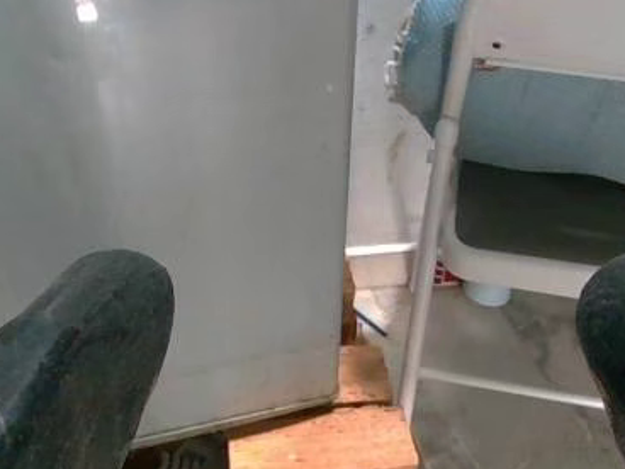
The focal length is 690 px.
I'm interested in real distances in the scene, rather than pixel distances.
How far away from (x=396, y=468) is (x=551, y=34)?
0.458 meters

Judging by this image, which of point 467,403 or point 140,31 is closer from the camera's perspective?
point 140,31

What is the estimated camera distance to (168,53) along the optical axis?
49.5 centimetres

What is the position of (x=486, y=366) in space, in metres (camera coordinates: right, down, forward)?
(0.270, 0.205, 1.057)

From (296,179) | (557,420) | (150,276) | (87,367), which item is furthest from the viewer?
(557,420)

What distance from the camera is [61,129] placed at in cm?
50.4

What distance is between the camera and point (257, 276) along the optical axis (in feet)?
2.081

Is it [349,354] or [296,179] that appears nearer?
[296,179]

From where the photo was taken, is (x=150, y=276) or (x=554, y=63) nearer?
(x=150, y=276)

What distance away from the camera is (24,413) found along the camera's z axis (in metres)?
0.061

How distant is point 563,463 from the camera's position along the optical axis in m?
0.938

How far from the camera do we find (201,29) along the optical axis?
493mm

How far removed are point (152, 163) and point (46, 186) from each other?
0.264ft

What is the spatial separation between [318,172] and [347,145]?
3.3cm

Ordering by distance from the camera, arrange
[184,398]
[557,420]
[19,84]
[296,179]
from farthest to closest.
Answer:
[557,420]
[184,398]
[296,179]
[19,84]

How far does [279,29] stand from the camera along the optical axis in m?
0.510

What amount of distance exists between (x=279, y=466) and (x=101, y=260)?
26.67 inches

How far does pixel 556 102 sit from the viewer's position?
2.235ft

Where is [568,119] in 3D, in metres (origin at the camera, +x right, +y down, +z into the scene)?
(0.260, -0.116, 0.701)

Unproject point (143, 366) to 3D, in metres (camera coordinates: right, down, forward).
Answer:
(-0.023, 0.018, 0.094)

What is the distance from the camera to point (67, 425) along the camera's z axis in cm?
6.7

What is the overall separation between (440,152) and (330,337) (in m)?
0.226

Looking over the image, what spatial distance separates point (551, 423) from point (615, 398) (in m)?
0.980
